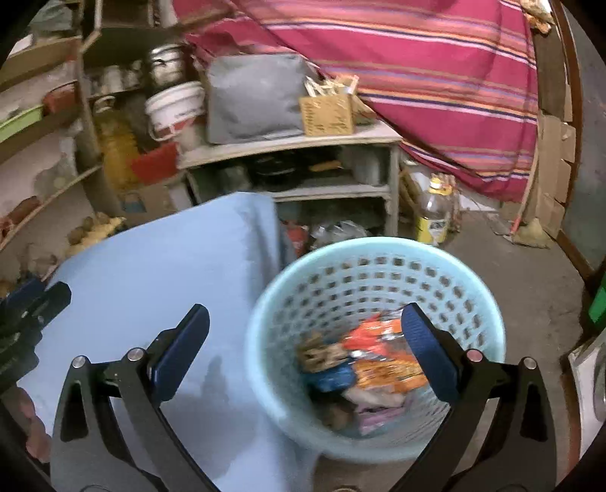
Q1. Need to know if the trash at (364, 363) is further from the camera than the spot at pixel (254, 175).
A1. No.

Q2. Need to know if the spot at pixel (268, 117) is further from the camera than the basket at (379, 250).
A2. Yes.

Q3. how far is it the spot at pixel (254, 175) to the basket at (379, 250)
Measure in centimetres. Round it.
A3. 72 cm.

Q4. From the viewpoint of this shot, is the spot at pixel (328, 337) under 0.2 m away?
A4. No.

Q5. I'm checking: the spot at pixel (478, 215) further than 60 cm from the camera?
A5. Yes.

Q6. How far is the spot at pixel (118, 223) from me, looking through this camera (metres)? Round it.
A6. 0.76 m.

